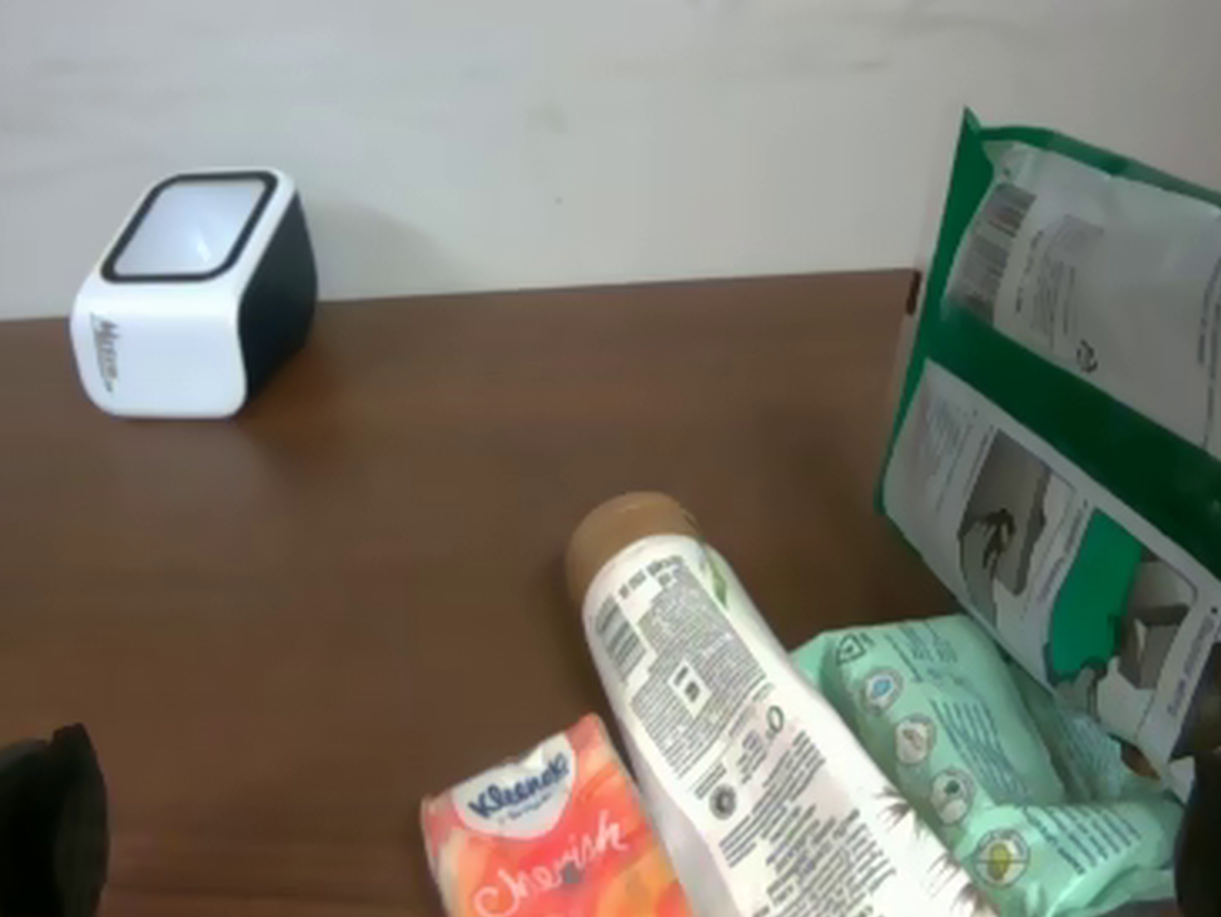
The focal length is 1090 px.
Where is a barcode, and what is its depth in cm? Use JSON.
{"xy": [985, 245], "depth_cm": 29.8}
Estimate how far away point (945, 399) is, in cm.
31.9
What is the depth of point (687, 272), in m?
0.623
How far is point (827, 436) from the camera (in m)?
0.466
